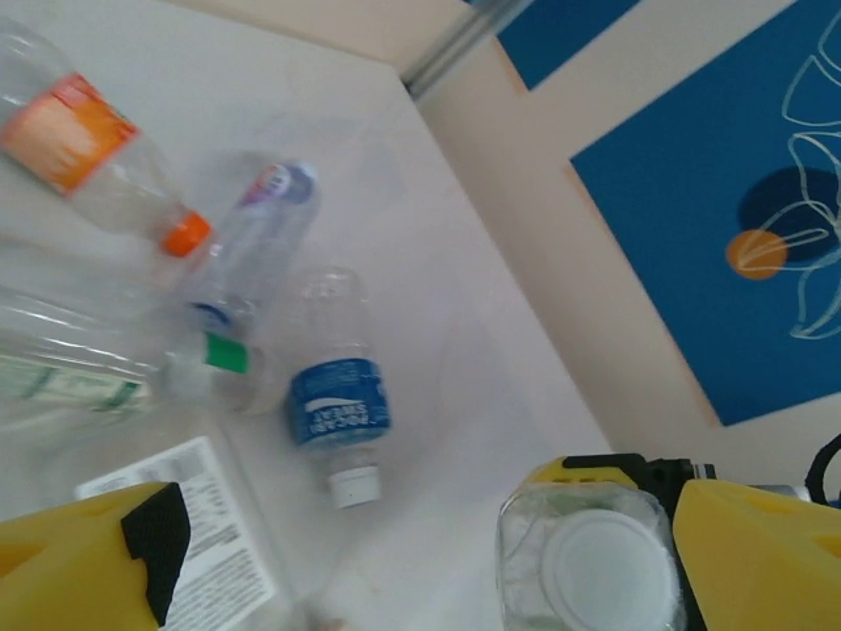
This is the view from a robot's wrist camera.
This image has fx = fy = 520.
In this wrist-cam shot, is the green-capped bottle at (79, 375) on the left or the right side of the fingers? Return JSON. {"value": "left"}
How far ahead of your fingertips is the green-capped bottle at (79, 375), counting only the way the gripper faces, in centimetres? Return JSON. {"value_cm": 12.4}
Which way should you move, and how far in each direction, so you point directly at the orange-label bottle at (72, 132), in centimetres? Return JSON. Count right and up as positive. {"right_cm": -19.3, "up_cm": 4.1}
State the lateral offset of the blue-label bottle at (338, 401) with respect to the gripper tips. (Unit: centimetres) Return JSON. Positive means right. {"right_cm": -5.4}
